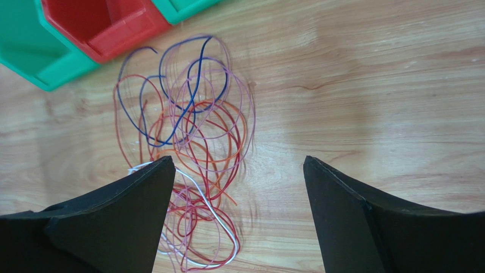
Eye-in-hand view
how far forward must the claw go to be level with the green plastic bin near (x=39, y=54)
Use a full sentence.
For the fingertips to be even with the green plastic bin near (x=39, y=54), the arm must advance 22.1 centimeters.
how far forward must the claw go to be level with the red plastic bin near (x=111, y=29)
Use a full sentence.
For the fingertips to be even with the red plastic bin near (x=111, y=29), the arm must advance 17.6 centimeters.
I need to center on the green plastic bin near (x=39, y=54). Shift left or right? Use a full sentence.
Horizontally, the green plastic bin near (x=39, y=54) is offset from the gripper to the left.
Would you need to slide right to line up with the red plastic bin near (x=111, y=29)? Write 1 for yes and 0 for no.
0
